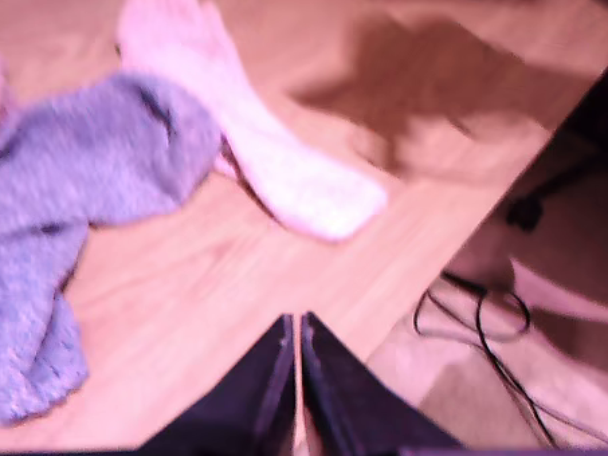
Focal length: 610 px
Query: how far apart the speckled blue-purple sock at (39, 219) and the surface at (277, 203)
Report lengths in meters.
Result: 0.130 meters
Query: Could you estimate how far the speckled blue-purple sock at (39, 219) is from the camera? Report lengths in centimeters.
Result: 29.0 centimeters
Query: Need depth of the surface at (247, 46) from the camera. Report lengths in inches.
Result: 17.6 inches
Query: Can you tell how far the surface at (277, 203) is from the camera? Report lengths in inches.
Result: 14.0 inches
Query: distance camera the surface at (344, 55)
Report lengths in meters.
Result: 0.466 meters
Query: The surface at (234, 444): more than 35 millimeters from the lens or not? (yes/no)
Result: yes
